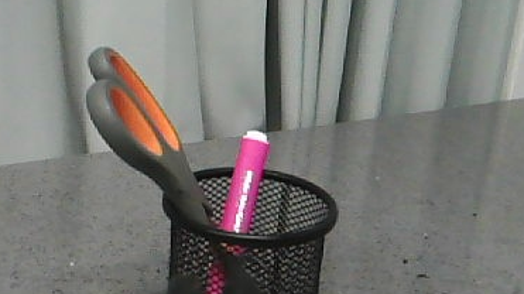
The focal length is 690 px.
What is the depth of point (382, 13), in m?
0.82
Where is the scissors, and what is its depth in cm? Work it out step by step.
Position in the image: (130, 119)
Edges: (89, 57), (200, 224)
Size in the image = √((200 - 89)² + (224 - 57)²) = 201 px
True size ≈ 9.5 cm
Depth = focal length × true size / size in the image = 690 × 9.5 / 201 = 32.6 cm
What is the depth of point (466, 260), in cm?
51.2
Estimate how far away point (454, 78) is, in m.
0.94
